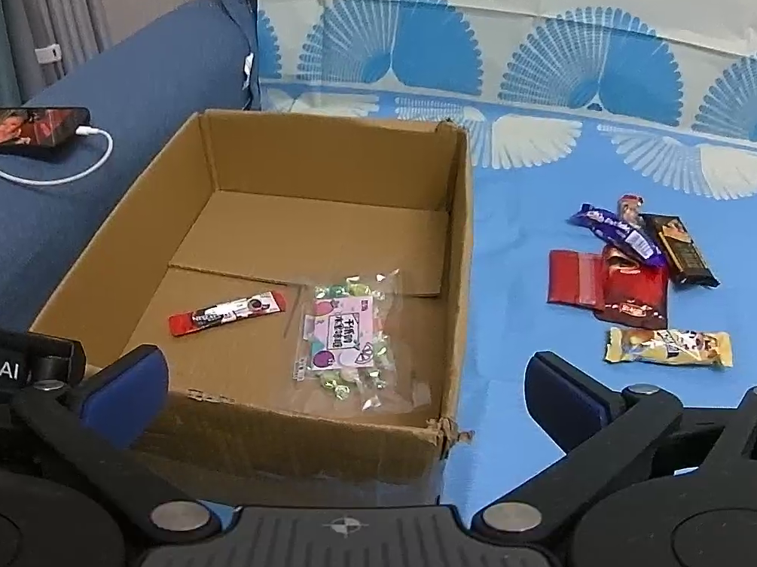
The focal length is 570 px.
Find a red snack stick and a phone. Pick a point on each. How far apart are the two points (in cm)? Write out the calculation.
Red snack stick: at (229, 313), depth ≈ 47.8 cm
Phone: at (18, 129), depth ≈ 48.5 cm
Gap in the image plane ≈ 28.1 cm
Depth gap = 48.5 - 47.8 = 0.7 cm
Distance = √(gap in the image plane² + depth gap²) = √(28.1² + 0.7²) = 28.1 cm
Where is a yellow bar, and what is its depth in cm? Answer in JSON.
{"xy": [670, 347], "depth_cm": 42.7}
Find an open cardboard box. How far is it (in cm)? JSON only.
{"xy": [462, 259], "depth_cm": 38.3}
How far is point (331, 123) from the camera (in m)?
0.56
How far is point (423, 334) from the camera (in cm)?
45.9
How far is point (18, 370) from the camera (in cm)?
11.3
